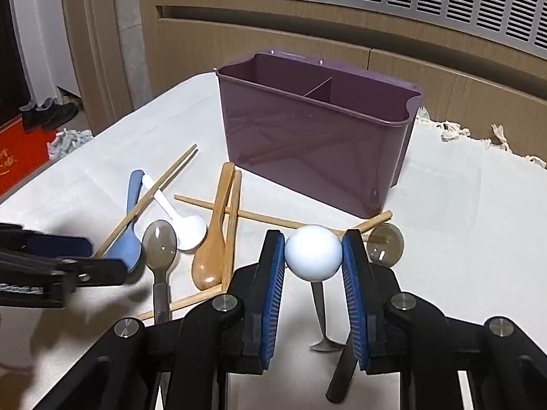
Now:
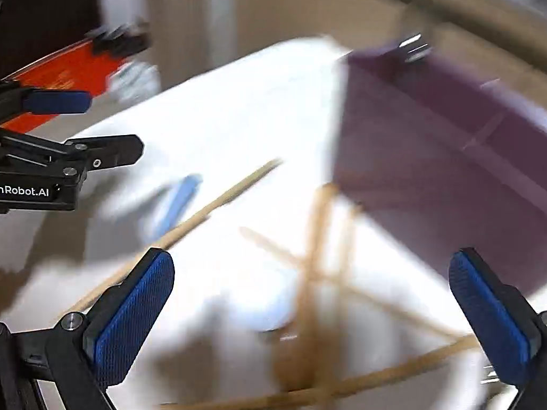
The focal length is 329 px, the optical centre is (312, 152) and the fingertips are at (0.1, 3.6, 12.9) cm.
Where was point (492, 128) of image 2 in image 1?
[329, 87]
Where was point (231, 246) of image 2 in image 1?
[170, 207]
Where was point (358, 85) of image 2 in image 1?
[228, 88]
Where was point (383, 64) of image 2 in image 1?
[244, 69]
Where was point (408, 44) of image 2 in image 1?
[262, 52]
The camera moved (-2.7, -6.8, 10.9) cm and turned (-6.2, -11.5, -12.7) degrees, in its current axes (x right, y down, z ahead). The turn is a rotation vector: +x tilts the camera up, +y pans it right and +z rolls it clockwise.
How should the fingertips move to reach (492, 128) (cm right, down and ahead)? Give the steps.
In image 1: (329, 87)
Lens distortion: too large to triangulate
Depth ≈ 20.2 cm
Right of the camera ≈ 12.5 cm
Down from the camera ≈ -1.6 cm
From the fingertips = (right, down, depth) − fingertips = (12.5, -1.6, 20.2) − (0.1, 3.6, 12.9) = (12.4, -5.2, 7.3) cm
Between the fingers? no
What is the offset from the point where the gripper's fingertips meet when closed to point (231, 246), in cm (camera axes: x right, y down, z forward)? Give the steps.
In image 1: (170, 207)
Lens distortion: significant, but it mostly cancels in the depth
Corrected for the turn = (170, 207) rotated by (6.2, 11.5, 12.7) degrees = (239, 146)
Parallax in y = 146 − 246 = -100 px
Pixels from centre = 146 − 152 = -6 px
Depth = (focal length × move down − pixels from centre × move ahead) / parallax = (329 × (-6.8) − (-6) × 10.9) / (-100) = (-2237.2 − (-65.4)) / (-100) = -2171.8 / (-100) = 21.7 cm
Right of the camera ≈ -5.7 cm
Down from the camera ≈ 6.5 cm
From the fingertips = (right, down, depth) − fingertips = (-5.7, 6.5, 21.7) − (0.1, 3.6, 12.9) = (-5.8, 2.9, 8.8) cm
Between the fingers? no
